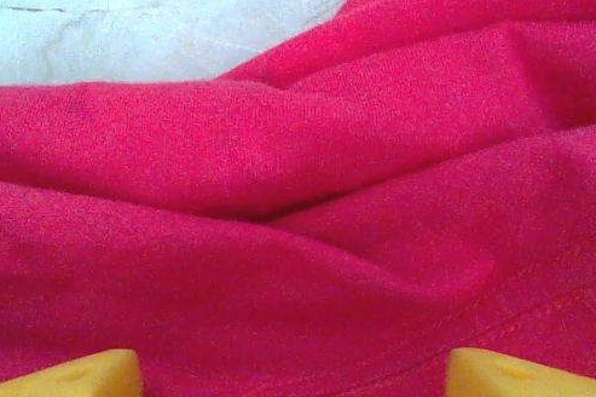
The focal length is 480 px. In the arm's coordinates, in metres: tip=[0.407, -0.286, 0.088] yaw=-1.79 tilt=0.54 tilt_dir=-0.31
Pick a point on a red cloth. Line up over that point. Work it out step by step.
Red cloth: at (443, 172)
Spot straight below the gripper: (289, 354)
Error right in the image ≈ 0.035 m
Error up in the image ≈ 0.041 m
Image right, in the arm's axes = (cos(yaw), sin(yaw)) = (cos(-1.79), sin(-1.79)) = (-0.217, -0.976)
Image up, in the arm's axes = (-sin(yaw), cos(yaw)) = (0.976, -0.217)
Move = error right * image right + error up * image up = 0.035 * (-0.217, -0.976) + 0.041 * (0.976, -0.217) = (0.032, -0.043) m
New position = tip + move = (0.407, -0.286) + (0.032, -0.043) = (0.439, -0.329) m
Distance to move = sqrt(0.032^2 + (-0.043)^2) = 0.054 m
Lined up to begin with (within 0.02 m)? 0.054 >= 0.02, so no
